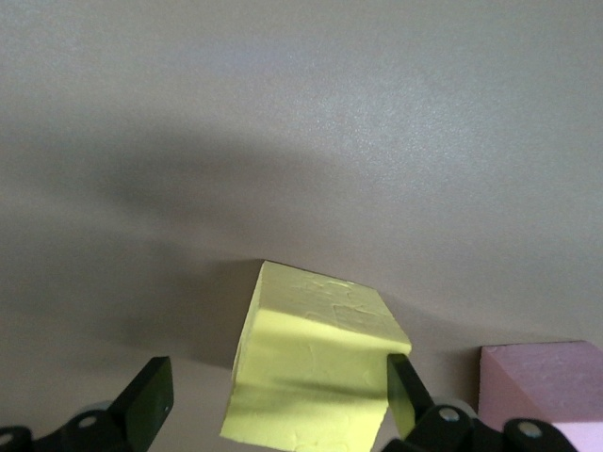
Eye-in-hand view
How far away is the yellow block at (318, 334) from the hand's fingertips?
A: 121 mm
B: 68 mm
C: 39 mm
C
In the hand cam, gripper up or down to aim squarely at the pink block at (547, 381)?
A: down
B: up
A
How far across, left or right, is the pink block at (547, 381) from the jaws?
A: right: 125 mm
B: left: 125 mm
A
